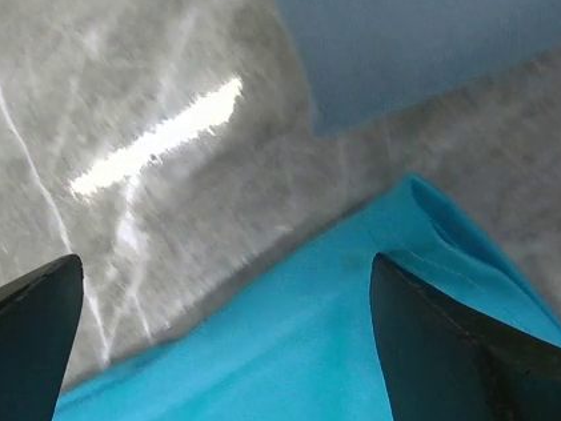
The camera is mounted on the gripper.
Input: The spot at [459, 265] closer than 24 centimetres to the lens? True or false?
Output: True
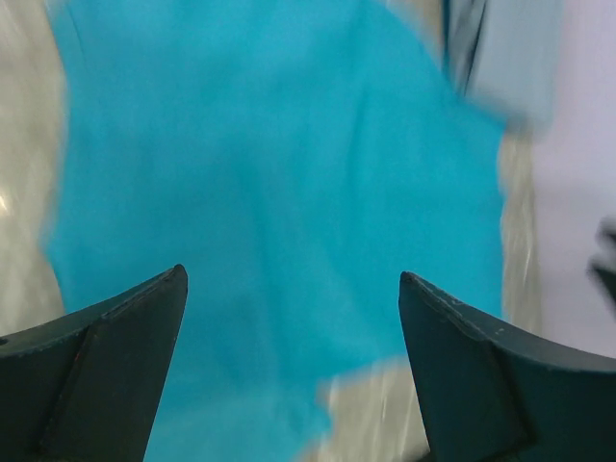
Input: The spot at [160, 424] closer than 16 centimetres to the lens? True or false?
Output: False
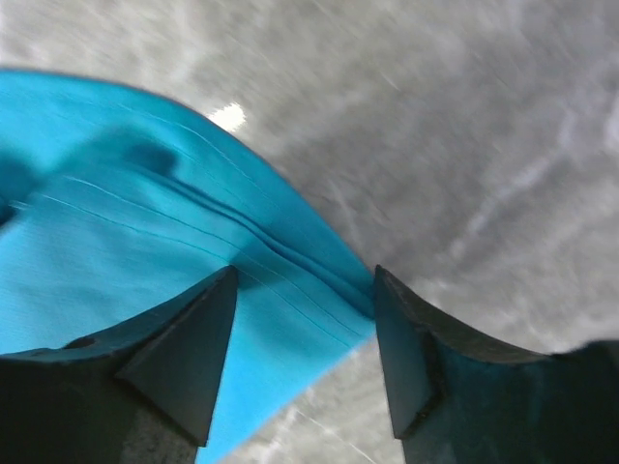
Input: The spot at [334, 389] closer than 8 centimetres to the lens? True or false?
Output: False
